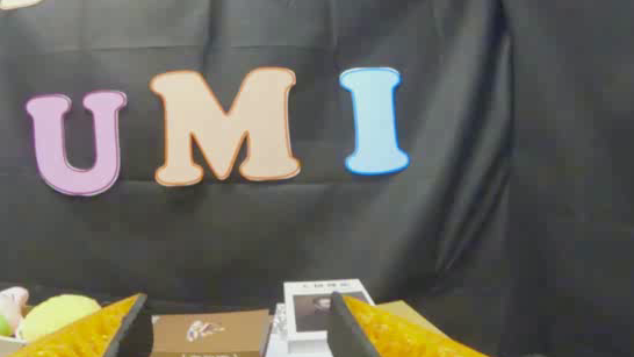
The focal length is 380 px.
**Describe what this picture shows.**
A gripper with orange and black fingers faces a black cloth backdrop with large letters on it, with several objects along the bottom of the view.

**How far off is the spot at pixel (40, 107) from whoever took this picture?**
Around 89.1 centimetres.

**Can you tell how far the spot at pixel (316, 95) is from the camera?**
Around 101.0 centimetres.

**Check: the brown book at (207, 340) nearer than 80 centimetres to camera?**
Yep.

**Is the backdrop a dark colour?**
Yes, the backdrop is dark.

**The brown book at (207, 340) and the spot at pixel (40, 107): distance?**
Around 89.3 centimetres.

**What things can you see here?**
There are colourful cut-out letters on a black cloth, a brown box-like item, a white item with a dark picture, a yellow-green rounded object and two orange and black gripper fingers.

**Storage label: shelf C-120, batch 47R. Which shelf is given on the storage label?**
Shelf C-120.

